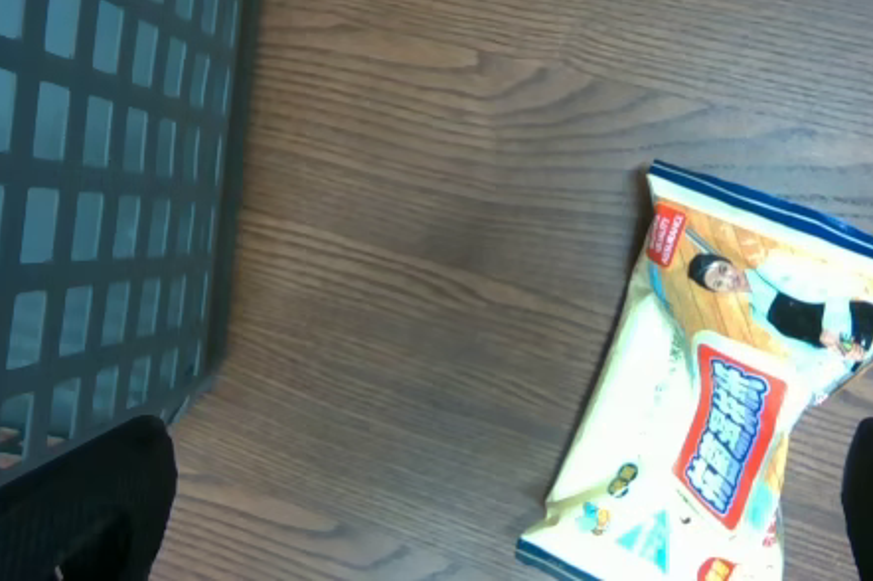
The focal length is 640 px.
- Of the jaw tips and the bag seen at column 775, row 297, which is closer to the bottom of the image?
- The jaw tips.
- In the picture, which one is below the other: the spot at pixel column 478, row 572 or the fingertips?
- The spot at pixel column 478, row 572.
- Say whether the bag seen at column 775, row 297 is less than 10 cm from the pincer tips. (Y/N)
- N.
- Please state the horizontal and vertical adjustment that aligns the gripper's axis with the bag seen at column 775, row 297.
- 12.7 cm to the right / 8.5 cm down.
